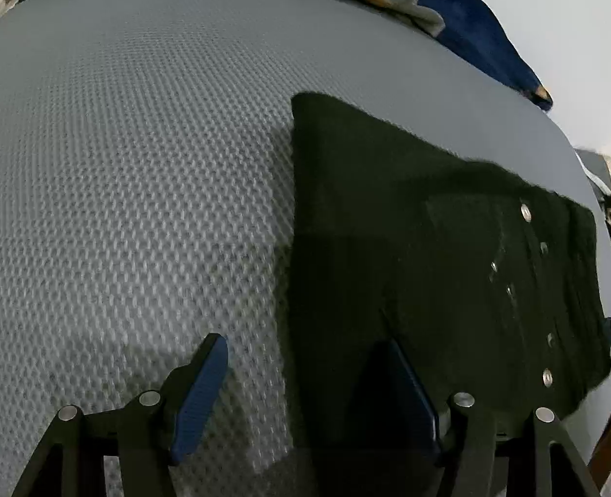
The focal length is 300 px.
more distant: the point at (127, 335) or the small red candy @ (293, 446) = can't see any small red candy
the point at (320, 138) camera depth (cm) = 14.7
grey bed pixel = (109, 174)
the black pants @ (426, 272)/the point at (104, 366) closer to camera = point at (104, 366)
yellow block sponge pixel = not found
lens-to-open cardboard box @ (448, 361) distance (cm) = can't see any open cardboard box
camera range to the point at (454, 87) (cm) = 30.6
